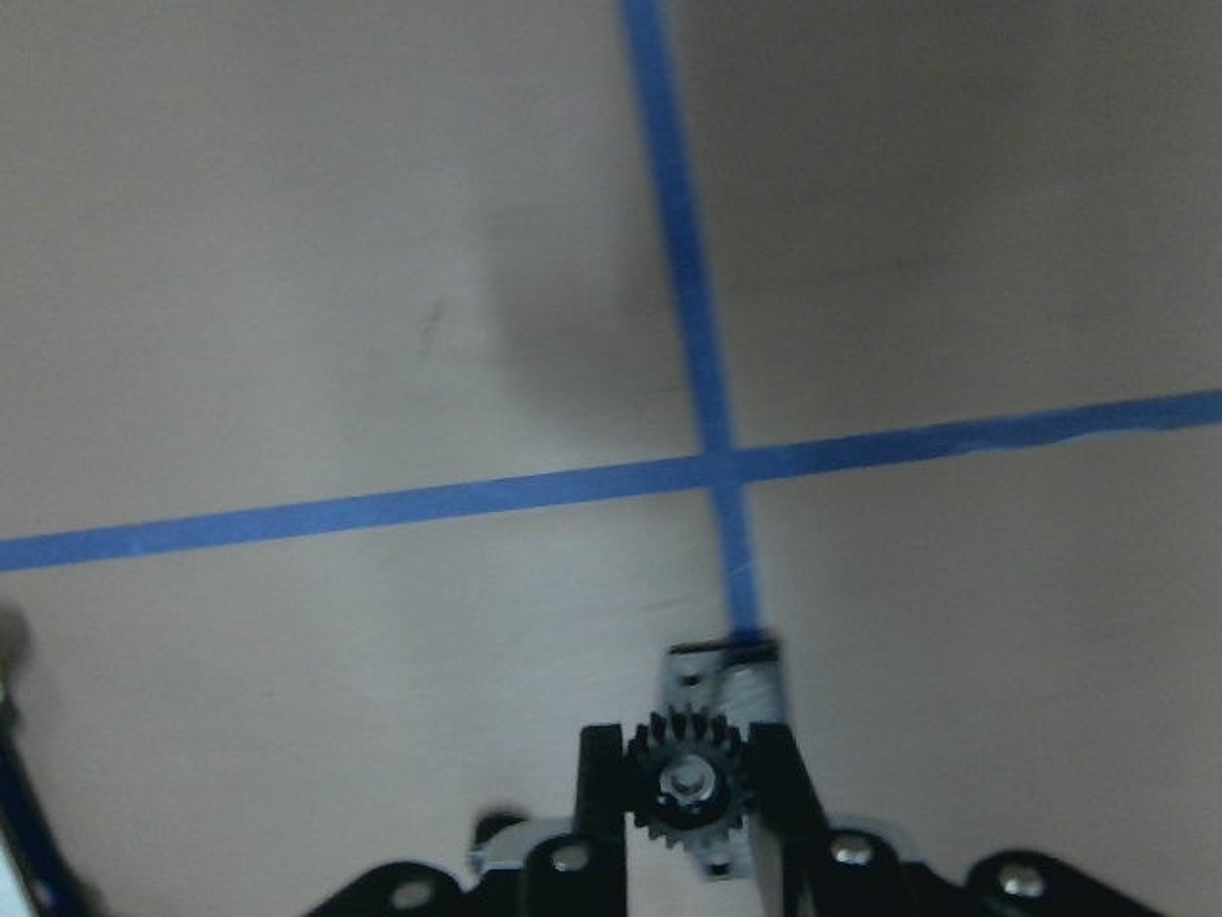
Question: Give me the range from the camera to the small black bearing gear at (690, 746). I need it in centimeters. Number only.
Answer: 14.8

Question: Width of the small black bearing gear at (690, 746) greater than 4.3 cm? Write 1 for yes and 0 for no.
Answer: 0

